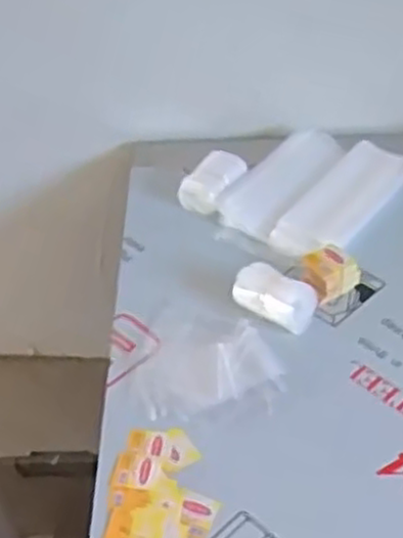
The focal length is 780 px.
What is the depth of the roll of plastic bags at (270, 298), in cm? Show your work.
Edge pixels: (235, 276), (313, 316)
Physical span ~ 9.2 cm
Span in pixels = sqrt((313 - 235)**2 + (316 - 276)**2) = 88 px
Depth = focal length * physical span / span in pixels = 780 * 9.2 / 88 = 81.5 cm
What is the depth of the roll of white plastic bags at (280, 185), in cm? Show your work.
Edge pixels: (323, 132), (236, 229)
Physical span ~ 15.9 cm
Span in pixels = sqrt((323 - 236)**2 + (229 - 132)**2) = 130 px
Depth = focal length * physical span / span in pixels = 780 * 15.9 / 130 = 95.4 cm
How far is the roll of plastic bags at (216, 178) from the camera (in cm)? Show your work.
Edge pixels: (232, 153), (187, 210)
Physical span ~ 8.8 cm
Span in pixels = sqrt((232 - 187)**2 + (210 - 153)**2) = 73 px
Depth = focal length * physical span / span in pixels = 780 * 8.8 / 73 = 94.0 cm
